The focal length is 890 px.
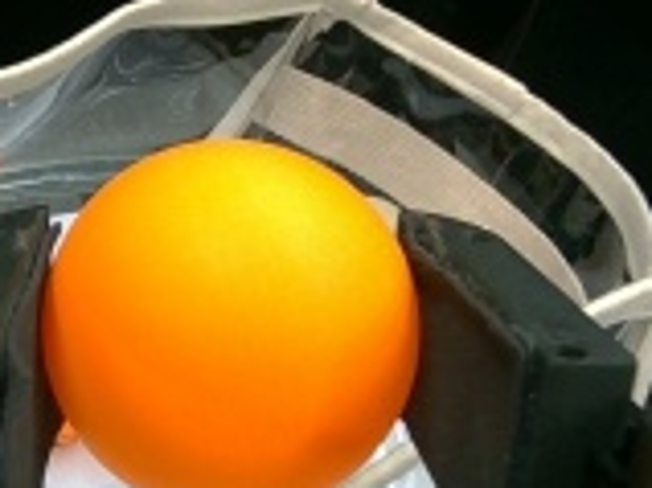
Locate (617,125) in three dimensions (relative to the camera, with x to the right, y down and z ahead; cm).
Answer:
(45.3, -19.2, 154.0)

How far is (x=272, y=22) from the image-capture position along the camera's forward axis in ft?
0.936

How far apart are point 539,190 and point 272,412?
0.782ft

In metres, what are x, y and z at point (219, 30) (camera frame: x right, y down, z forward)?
(-0.033, -0.065, 0.271)

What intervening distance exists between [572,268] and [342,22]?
0.109m

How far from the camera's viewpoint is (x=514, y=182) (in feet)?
1.033

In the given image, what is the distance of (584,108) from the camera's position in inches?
59.46

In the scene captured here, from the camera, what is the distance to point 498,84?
0.306 meters

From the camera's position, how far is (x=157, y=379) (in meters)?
0.084

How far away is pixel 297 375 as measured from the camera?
0.085 m

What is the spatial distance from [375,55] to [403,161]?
4.0cm

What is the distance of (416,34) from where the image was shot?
0.306m

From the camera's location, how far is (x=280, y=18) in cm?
28.7

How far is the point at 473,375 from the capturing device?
0.281 feet

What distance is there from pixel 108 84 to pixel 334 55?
0.087 m

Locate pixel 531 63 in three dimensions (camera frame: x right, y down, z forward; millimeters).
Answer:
(303, -277, 1445)
